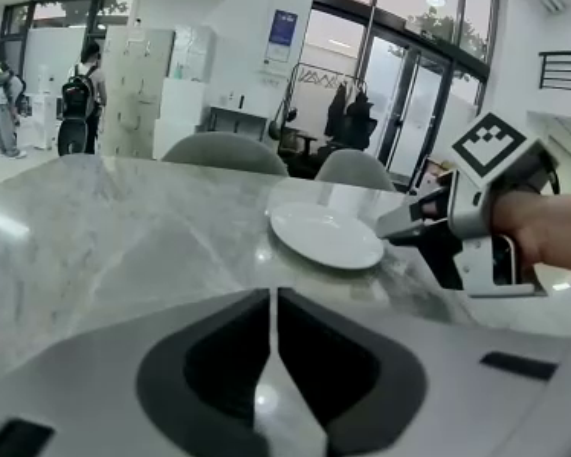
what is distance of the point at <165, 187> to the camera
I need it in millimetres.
325 millimetres or so.
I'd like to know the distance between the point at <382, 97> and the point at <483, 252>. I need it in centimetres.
Close to 389.5 centimetres.
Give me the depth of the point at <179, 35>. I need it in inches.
Close to 75.9 inches.
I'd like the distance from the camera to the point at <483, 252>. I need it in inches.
6.5 inches from the camera.
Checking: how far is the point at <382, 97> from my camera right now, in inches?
Roughly 123.8 inches.
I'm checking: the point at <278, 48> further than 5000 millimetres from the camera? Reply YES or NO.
NO
